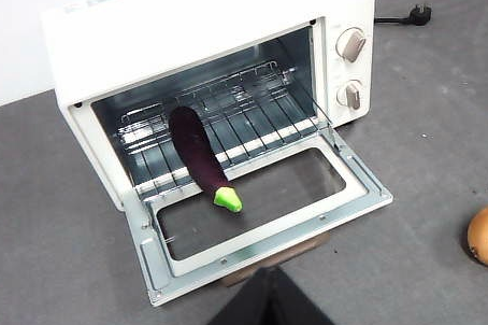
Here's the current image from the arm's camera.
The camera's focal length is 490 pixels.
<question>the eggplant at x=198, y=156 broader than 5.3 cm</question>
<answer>no</answer>
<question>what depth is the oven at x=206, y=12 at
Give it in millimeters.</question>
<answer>approx. 566 mm</answer>
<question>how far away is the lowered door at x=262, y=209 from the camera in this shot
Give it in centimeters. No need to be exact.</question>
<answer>approx. 63 cm</answer>
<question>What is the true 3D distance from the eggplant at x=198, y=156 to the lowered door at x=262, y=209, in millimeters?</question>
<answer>approx. 125 mm</answer>
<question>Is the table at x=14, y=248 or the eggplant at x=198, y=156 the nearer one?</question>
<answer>the eggplant</answer>
